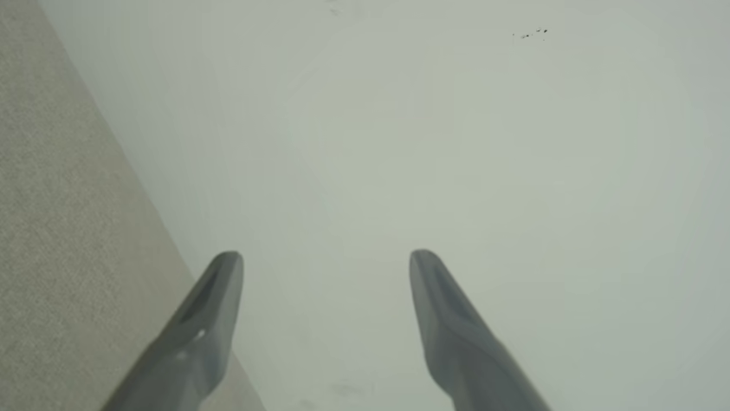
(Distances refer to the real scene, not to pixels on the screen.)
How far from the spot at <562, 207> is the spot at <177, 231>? 64.4 cm
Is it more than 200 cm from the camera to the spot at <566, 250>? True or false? false
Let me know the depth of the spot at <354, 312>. 79.1 cm
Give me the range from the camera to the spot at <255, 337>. 77.3 cm
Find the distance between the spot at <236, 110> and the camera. 57.4 cm
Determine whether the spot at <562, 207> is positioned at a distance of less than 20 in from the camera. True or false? false
